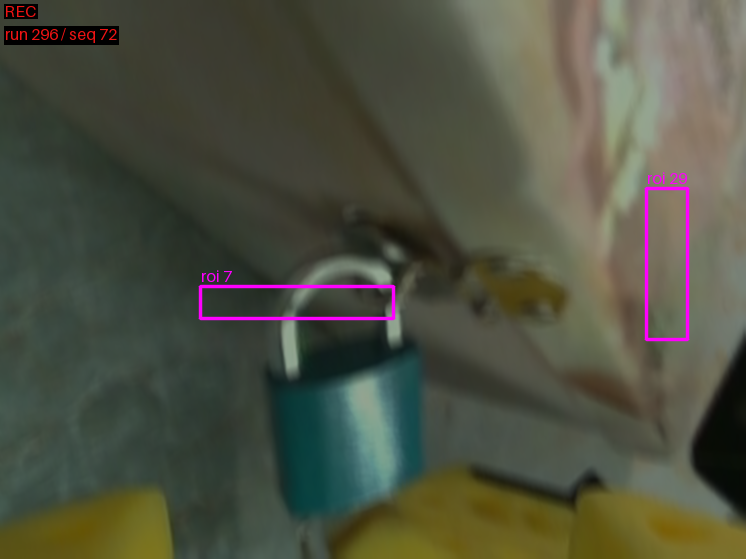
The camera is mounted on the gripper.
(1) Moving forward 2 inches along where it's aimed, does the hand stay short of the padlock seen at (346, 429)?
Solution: no
